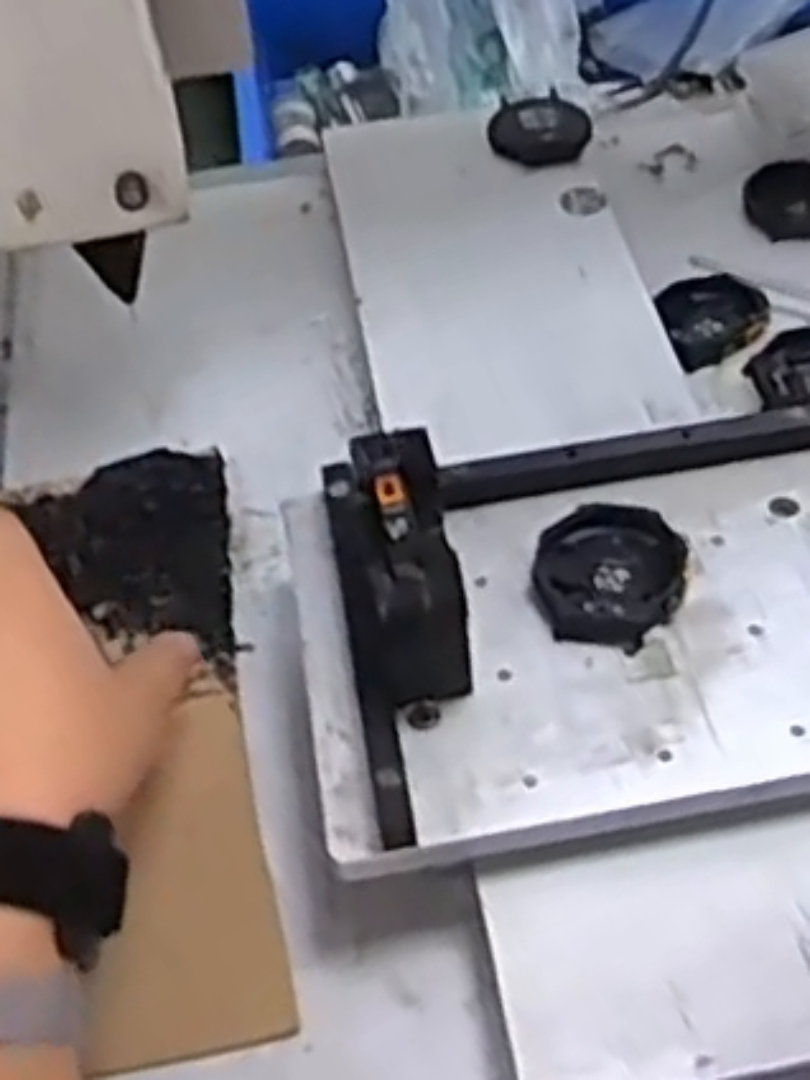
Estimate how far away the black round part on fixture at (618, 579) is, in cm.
46.1
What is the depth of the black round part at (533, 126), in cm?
68.3
